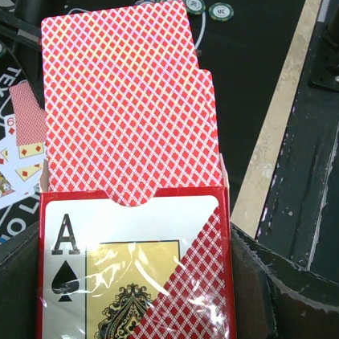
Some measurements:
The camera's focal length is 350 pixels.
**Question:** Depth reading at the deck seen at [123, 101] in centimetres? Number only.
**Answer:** 13.1

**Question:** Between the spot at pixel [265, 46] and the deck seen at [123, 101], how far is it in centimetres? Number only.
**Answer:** 45.6

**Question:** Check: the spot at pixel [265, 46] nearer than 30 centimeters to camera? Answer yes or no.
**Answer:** No.

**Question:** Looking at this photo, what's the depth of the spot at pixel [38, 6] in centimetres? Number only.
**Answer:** 40.1

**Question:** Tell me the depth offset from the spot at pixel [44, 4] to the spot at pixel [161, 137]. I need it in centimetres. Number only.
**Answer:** -27.7

